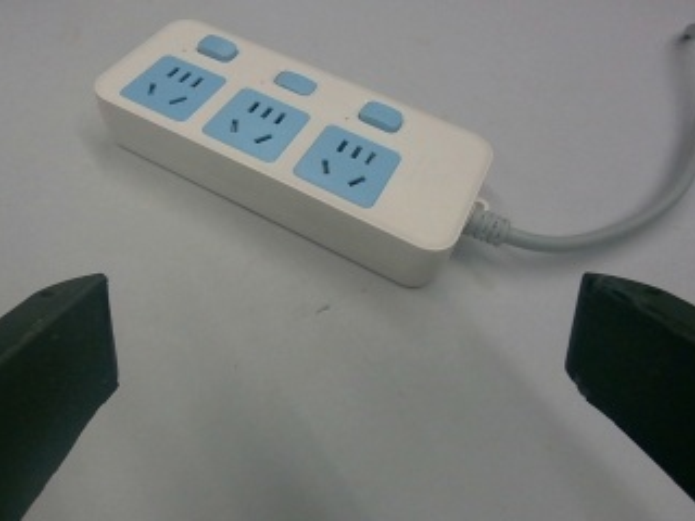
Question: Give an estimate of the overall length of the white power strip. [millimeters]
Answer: 163

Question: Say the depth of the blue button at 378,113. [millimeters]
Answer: 200

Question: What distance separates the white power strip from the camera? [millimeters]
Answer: 184

